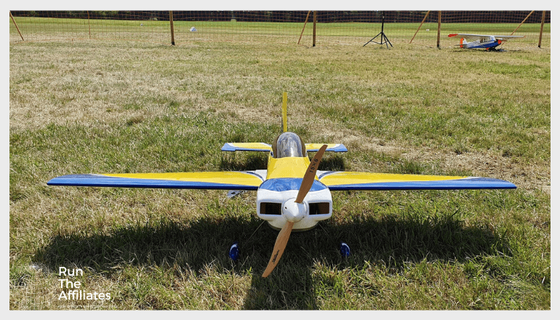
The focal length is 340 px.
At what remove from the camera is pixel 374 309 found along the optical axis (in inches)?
121

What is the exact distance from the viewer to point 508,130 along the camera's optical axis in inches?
285

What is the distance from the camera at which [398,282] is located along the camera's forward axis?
3.28 m

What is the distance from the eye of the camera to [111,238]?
3918 millimetres

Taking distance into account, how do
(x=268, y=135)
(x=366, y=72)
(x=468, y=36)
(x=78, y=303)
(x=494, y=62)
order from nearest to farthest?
(x=78, y=303) → (x=268, y=135) → (x=366, y=72) → (x=494, y=62) → (x=468, y=36)

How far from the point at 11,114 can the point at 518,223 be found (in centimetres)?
1016

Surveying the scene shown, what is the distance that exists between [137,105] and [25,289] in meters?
6.59

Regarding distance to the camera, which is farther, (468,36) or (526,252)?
(468,36)

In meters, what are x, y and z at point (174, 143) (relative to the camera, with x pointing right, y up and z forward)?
(-2.00, 0.31, 6.54)

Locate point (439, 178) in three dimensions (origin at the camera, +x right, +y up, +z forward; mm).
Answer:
(1931, -224, 4152)

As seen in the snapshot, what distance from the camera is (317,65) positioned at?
16484 millimetres

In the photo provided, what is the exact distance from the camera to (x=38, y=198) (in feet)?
15.2

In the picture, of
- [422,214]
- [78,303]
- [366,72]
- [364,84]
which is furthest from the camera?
[366,72]

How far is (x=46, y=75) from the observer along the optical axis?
12.6m

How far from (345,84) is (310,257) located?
941 cm

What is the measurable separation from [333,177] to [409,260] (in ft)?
4.04

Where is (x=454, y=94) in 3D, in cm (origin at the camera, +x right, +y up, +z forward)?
(541, 204, 1062)

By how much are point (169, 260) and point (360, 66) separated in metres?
14.6

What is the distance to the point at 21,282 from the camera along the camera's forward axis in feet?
10.9

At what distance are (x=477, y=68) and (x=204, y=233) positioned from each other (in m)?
16.1

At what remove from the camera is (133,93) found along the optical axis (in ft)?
34.0

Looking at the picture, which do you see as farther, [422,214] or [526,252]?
[422,214]
